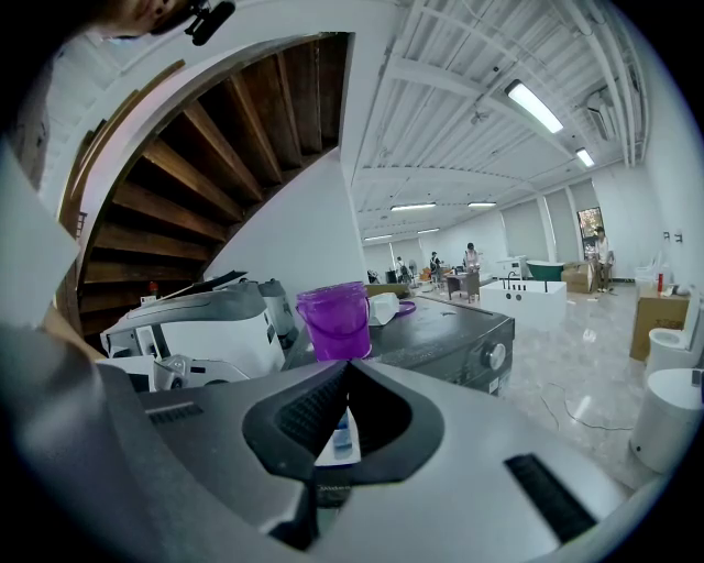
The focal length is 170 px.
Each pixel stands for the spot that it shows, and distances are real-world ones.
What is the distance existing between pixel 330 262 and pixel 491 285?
2.950 meters

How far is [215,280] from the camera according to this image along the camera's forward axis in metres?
0.538

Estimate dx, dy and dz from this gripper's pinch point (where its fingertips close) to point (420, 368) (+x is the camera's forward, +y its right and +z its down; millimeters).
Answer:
(173, 134, 116)

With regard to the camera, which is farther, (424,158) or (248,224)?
(424,158)

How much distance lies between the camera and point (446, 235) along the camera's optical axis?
416.2 centimetres

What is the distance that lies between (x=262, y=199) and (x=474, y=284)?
15.148ft

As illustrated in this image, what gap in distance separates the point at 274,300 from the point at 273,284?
14.7 cm

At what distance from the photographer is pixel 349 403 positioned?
96mm

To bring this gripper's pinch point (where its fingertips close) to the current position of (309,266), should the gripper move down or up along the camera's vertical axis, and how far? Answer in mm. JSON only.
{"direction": "up", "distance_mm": 191}

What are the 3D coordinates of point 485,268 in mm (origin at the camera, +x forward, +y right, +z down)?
(4020, 3794, -323)

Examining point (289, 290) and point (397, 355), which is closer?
point (397, 355)

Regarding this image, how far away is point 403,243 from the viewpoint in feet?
13.872

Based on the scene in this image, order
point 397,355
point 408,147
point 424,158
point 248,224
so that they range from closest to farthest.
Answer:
point 397,355
point 248,224
point 408,147
point 424,158

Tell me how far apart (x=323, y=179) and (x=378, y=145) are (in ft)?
3.116

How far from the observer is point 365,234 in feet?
12.626

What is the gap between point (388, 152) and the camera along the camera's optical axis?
6.454 feet

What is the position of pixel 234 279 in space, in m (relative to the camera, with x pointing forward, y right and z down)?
(0.638, -0.525, -0.001)

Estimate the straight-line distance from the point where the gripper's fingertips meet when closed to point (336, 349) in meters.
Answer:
0.244

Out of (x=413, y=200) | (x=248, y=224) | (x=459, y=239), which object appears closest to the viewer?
(x=248, y=224)

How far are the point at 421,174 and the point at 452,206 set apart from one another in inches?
80.31

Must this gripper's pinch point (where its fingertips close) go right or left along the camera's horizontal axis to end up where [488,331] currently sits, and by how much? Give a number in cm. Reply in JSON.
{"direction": "right", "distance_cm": 31.7}

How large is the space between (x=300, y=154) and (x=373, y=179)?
1.380m

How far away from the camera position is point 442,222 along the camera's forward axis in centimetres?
400.0

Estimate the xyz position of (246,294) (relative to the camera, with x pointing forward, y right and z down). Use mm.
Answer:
(540, -390, 51)

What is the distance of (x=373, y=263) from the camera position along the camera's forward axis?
161.04 inches

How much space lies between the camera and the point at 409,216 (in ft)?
12.791

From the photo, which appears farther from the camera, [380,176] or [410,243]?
[410,243]
